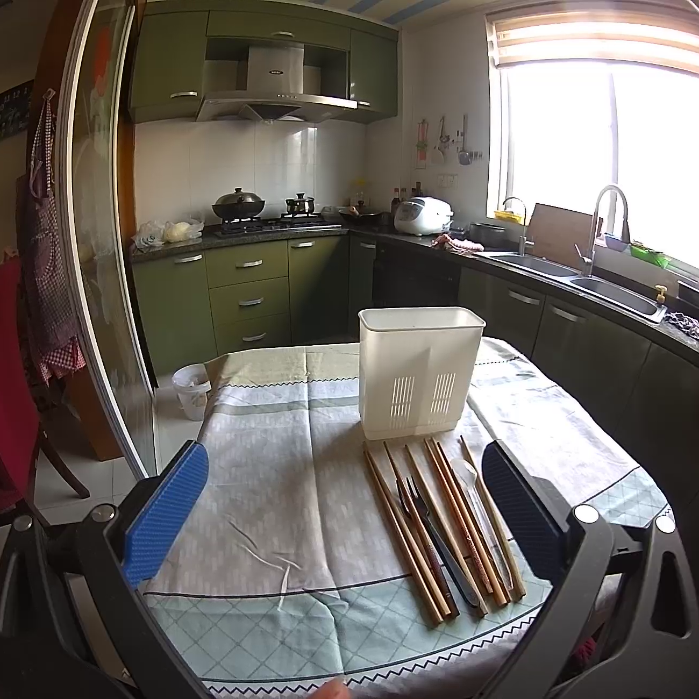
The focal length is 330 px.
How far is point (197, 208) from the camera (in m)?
1.87
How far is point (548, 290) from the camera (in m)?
0.93
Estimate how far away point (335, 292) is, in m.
2.05
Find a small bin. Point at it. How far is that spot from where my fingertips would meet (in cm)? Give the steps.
Where the fingertips would meet: at (343, 439), depth ~ 13.1 cm
Small bin: at (416, 355), depth ~ 36.0 cm
Ahead = object depth - fingertip depth = 36.0 - 13.1 = 22.9 cm
Right of the fingertips ~ 8.1 cm
Down from the fingertips ~ -3.2 cm
Straight-line distance = sqrt(ahead**2 + right**2 + down**2) = sqrt(22.9**2 + 8.1**2 + (-3.2)**2) = 24.5 cm
